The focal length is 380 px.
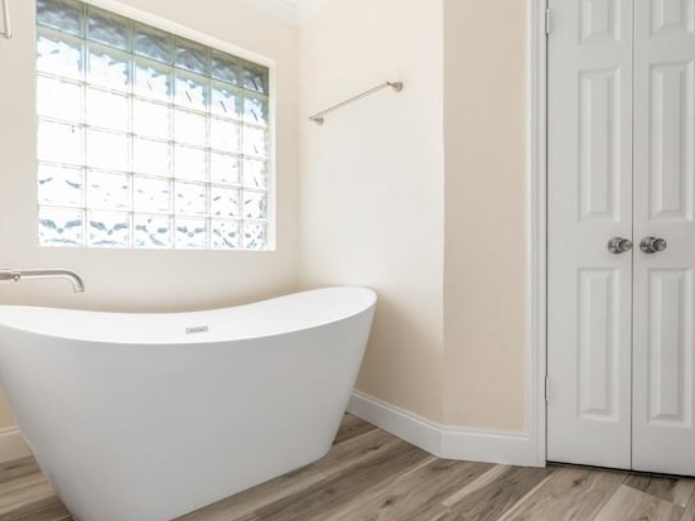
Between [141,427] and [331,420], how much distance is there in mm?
759

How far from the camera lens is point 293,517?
1.25 metres

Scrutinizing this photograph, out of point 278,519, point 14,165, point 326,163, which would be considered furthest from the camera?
point 326,163

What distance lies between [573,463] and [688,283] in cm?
82

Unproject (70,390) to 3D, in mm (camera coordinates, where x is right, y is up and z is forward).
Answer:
(-711, -332, 958)

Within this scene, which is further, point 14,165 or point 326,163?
point 326,163

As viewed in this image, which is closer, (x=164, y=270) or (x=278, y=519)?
(x=278, y=519)

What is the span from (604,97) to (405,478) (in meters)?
1.67

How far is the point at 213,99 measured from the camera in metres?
2.26

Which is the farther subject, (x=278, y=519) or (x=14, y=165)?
(x=14, y=165)

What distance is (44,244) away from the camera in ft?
5.60

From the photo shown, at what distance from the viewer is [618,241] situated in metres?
1.49

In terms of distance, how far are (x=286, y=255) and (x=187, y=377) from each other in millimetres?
1477

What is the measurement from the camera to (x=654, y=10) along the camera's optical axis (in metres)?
1.46

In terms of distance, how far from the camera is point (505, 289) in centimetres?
160

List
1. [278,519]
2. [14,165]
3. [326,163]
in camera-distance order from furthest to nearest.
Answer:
[326,163] > [14,165] > [278,519]

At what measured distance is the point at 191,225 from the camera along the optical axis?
2.18 meters

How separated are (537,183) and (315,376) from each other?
116 cm

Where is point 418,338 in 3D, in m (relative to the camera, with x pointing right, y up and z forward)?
(0.32, -0.36, 1.76)

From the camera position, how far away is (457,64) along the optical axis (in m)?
1.63

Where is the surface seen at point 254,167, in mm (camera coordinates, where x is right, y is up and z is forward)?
(-611, 609, 2462)

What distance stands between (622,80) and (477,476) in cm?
163

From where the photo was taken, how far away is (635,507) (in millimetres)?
1315
